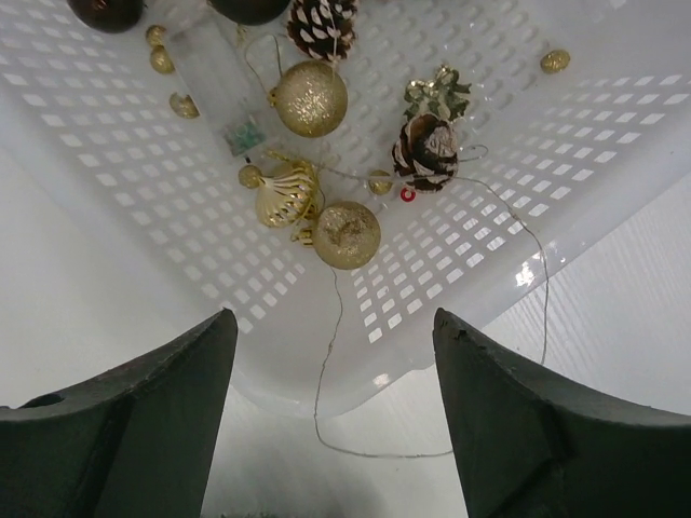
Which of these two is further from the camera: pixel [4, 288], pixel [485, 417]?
pixel [4, 288]
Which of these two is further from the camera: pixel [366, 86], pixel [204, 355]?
pixel [366, 86]
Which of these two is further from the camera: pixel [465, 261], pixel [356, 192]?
pixel [356, 192]
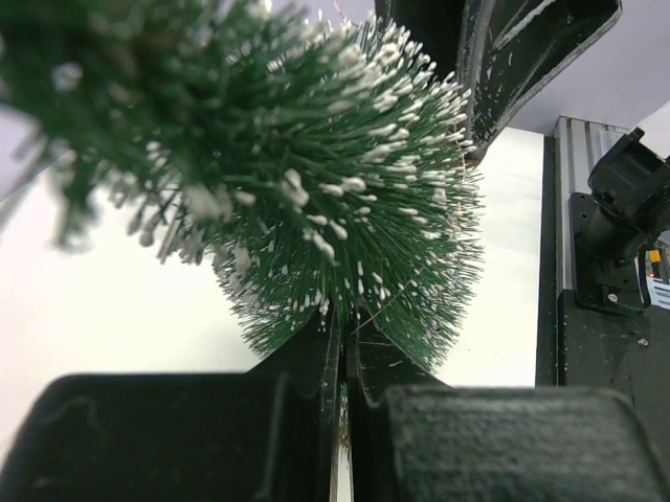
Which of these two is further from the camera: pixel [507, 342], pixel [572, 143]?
pixel [572, 143]
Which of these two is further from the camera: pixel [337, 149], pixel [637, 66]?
pixel [637, 66]
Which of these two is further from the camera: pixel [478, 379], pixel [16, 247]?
pixel [16, 247]
